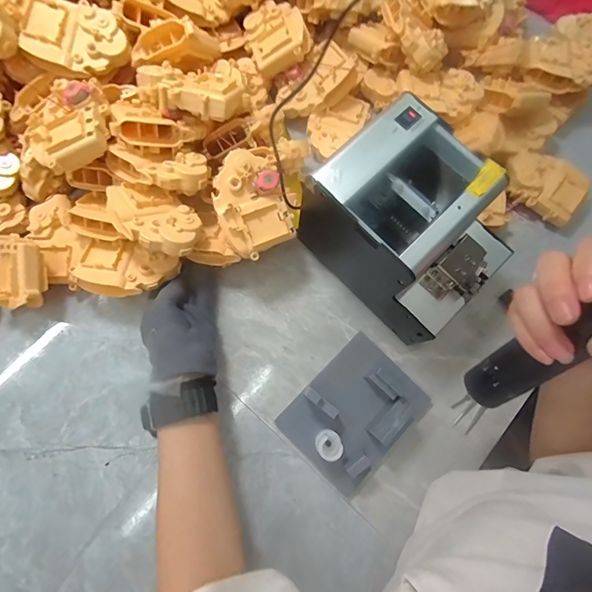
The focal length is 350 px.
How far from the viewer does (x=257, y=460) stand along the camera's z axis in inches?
14.67

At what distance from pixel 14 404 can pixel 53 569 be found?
16.8cm

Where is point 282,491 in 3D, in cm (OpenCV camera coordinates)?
(-1.4, 20.4, 36.6)

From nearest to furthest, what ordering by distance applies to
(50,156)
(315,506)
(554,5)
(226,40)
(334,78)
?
1. (50,156)
2. (315,506)
3. (334,78)
4. (226,40)
5. (554,5)

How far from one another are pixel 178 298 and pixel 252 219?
0.367 ft

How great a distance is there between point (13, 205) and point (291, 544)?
18.78 inches

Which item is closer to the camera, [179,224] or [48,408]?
[179,224]

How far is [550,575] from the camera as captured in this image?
0.177 meters

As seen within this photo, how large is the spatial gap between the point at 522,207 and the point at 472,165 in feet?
0.633

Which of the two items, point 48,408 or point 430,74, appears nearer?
point 48,408

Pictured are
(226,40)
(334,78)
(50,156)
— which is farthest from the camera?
(226,40)

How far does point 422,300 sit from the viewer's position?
0.360m

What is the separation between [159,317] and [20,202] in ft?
0.787

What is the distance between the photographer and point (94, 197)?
0.376m

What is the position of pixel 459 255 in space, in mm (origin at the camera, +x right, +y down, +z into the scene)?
(153, -38, 328)

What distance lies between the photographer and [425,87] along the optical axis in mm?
412

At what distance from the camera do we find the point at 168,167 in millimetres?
344

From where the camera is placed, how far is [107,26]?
359mm

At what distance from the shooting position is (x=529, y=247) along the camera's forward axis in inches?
17.31

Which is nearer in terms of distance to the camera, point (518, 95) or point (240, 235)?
point (240, 235)

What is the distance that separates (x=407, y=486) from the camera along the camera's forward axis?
375 mm

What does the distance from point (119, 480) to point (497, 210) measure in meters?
0.513

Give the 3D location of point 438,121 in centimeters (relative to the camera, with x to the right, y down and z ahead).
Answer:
(12.4, -15.3, 30.7)
